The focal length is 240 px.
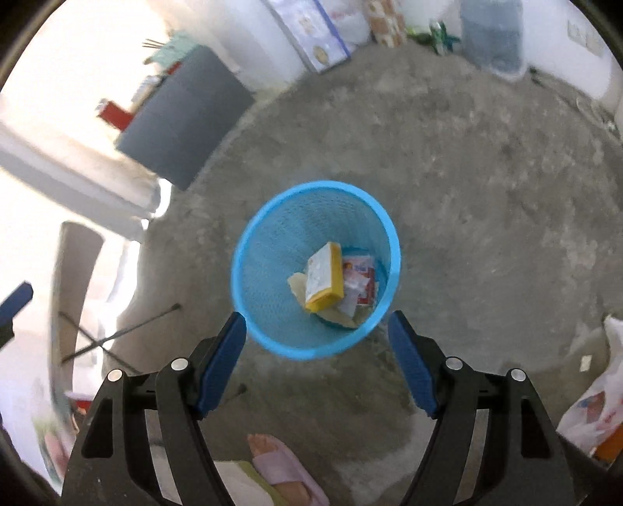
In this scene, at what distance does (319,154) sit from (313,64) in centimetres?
52.4

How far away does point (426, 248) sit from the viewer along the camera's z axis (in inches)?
18.21

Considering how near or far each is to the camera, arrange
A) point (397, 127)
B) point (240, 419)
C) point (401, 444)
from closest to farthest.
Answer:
1. point (401, 444)
2. point (240, 419)
3. point (397, 127)

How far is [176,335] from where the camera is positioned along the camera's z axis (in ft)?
2.216

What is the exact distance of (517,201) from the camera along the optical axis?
0.400 meters

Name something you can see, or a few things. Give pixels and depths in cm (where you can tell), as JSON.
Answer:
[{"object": "crumpled wrapper", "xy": [360, 284], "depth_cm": 42.2}, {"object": "white plastic bag", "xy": [600, 393]}, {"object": "pink slipper", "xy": [280, 467]}]

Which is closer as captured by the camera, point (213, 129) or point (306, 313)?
point (306, 313)

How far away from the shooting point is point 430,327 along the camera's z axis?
411mm

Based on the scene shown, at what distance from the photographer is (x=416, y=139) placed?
0.550m

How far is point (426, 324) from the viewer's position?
41.6cm

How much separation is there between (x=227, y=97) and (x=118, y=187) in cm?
61.8

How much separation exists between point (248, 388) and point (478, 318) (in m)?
0.528

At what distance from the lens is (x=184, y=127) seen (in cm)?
77.4

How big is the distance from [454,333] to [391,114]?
60.4 cm

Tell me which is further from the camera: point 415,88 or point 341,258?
point 415,88

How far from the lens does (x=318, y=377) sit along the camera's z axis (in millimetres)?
462

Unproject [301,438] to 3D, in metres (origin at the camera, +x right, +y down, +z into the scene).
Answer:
(-0.035, 0.398, 0.426)

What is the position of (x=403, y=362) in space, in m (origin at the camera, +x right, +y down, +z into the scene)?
(0.035, 0.044, 0.090)
